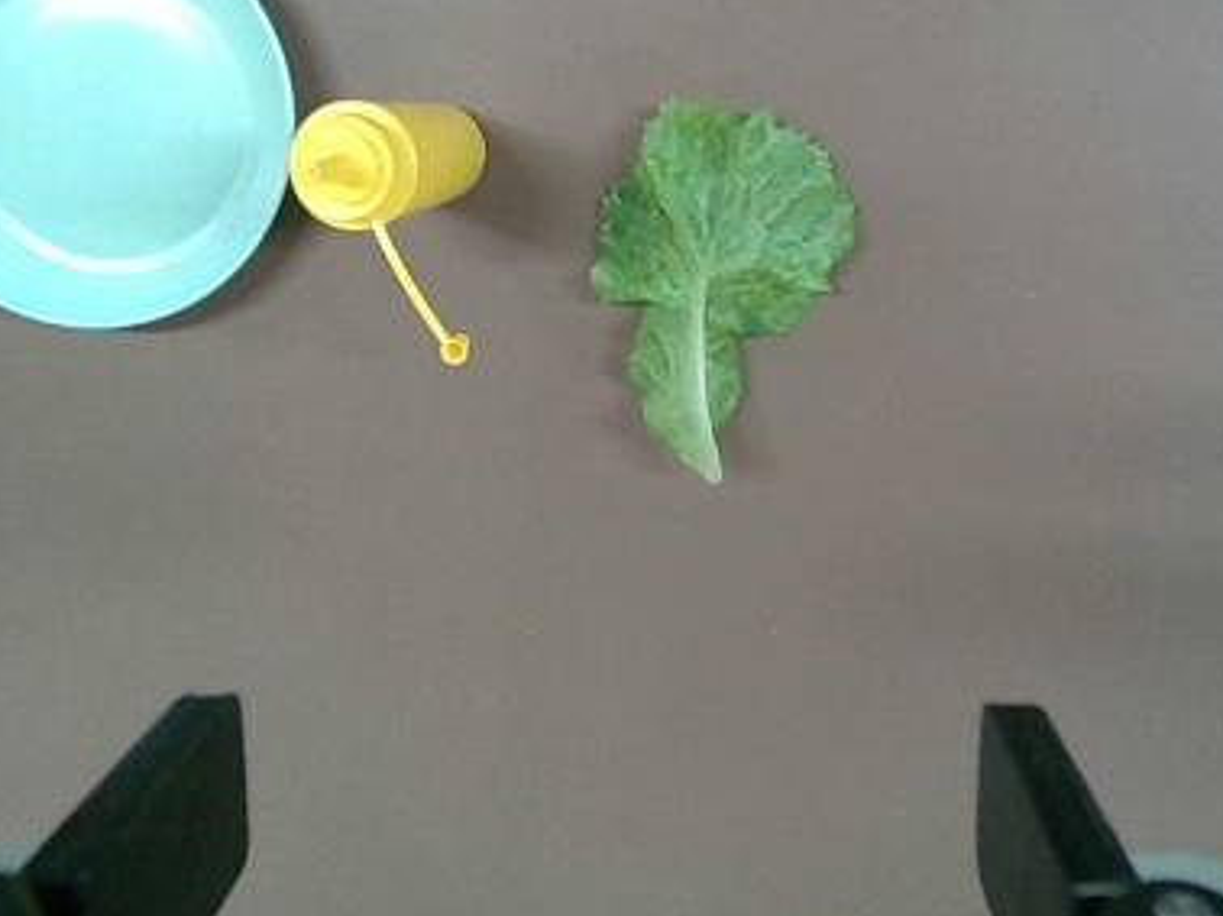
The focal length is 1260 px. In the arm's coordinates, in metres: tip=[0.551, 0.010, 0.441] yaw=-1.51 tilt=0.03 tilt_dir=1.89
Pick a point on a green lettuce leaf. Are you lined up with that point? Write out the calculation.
Green lettuce leaf: at (723, 237)
Where the gripper would land: (699, 295)
Gap right in the image ≈ 0.012 m
Gap up in the image ≈ 0.026 m
Image right, in the arm's axes = (cos(yaw), sin(yaw)) = (cos(-1.51), sin(-1.51)) = (0.061, -0.998)
Image up, in the arm's axes = (-sin(yaw), cos(yaw)) = (0.998, 0.061)
Move = gap right × image right + gap up × image up = 0.012 × (0.061, -0.998) + 0.026 × (0.998, 0.061) = (0.027, -0.010) m
New position = tip + move = (0.551, 0.010) + (0.027, -0.010) = (0.578, 0.000) m
Distance to move = √(0.027² + (-0.010)²) = 0.029 m
Lined up (within 0.02 m)? 0.029 ≥ 0.02, so no
